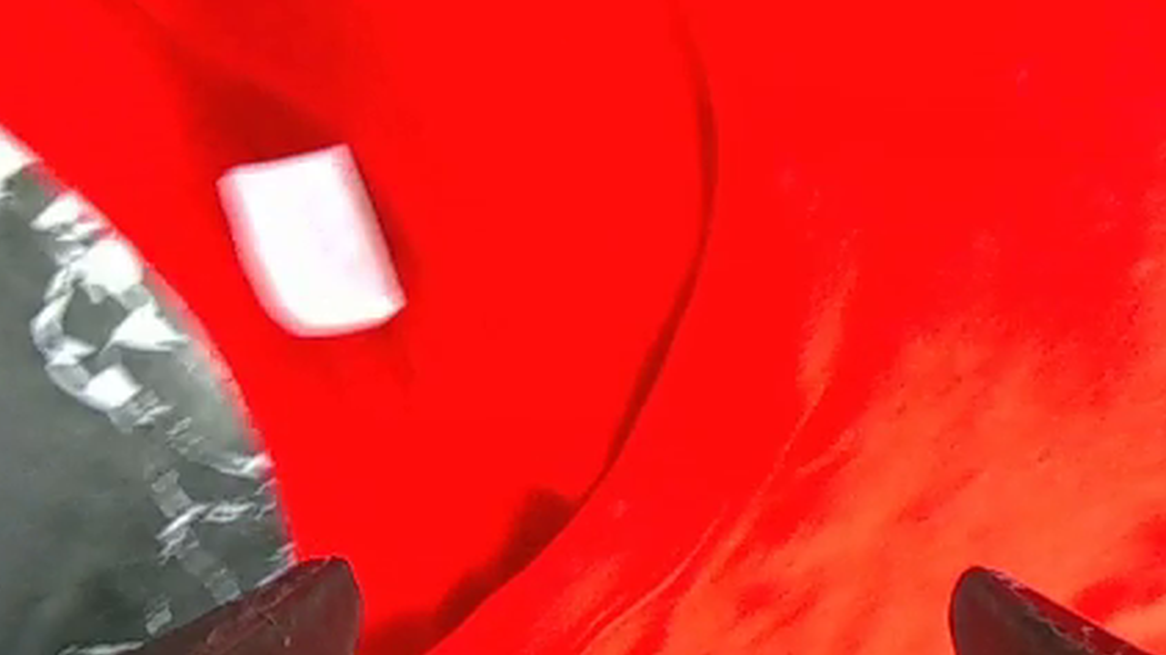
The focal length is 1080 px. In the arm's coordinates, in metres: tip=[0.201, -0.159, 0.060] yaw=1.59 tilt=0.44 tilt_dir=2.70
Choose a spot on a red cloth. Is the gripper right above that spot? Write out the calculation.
Red cloth: pixel (904, 186)
Where the gripper would land: (600, 447)
Offset right in the image ~ 0.051 m
Offset up in the image ~ 0.045 m
Image right, in the arm's axes = (cos(yaw), sin(yaw)) = (cos(1.59), sin(1.59)) = (-0.019, 1.000)
Image up, in the arm's axes = (-sin(yaw), cos(yaw)) = (-1.000, -0.019)
Move = offset right * image right + offset up * image up = 0.051 * (-0.019, 1.000) + 0.045 * (-1.000, -0.019) = (-0.046, 0.050) m
Goal = tip + move = (0.201, -0.159) + (-0.046, 0.050) = (0.155, -0.109) m
Distance to move = sqrt((-0.046)**2 + 0.050**2) = 0.068 m
Lined up (within 0.02 m)? 0.068 >= 0.02, so no
